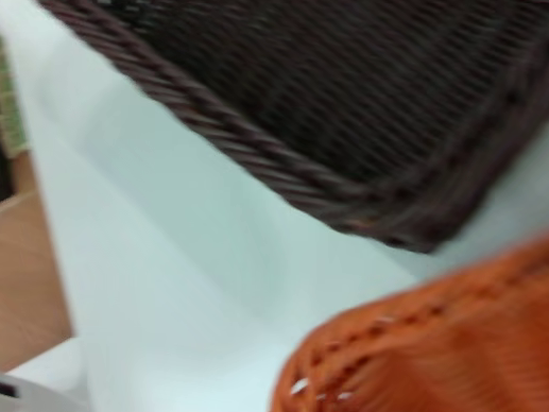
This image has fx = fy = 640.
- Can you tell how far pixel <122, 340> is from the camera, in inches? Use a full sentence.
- From the lens, pixel <122, 340> is about 12.4 in away.
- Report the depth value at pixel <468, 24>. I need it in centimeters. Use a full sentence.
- Pixel <468, 24> lies at roughly 30.0 cm from the camera.
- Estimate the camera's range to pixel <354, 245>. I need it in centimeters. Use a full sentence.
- The z-distance from the camera to pixel <354, 245> is 29.0 cm.
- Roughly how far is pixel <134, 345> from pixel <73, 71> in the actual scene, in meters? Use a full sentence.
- The real-world distance between pixel <134, 345> and pixel <73, 71> is approximately 0.188 m.
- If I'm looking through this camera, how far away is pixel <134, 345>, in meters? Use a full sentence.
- Relative to the camera, pixel <134, 345> sits at a depth of 0.311 m.
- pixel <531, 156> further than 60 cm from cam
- nope
